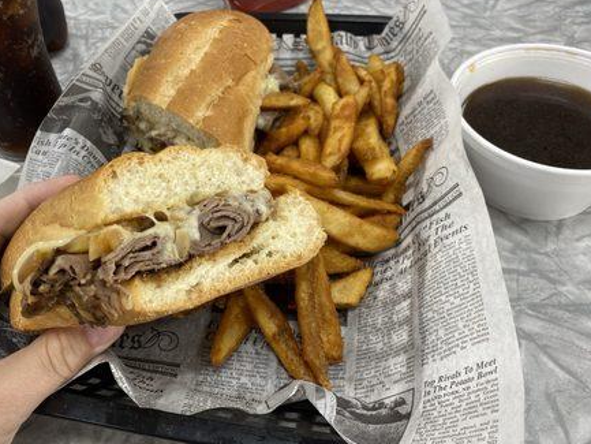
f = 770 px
Prompt: Tell me how far into the scene the sandwich half at (153, 239) sits, measured from the camera.
Response: 310 mm

Prompt: what is distance of the french fry at (332, 196) to the camera
Response: 370 mm

Prompt: Determine the length of the sandwich half at (153, 239).
Response: 131 mm

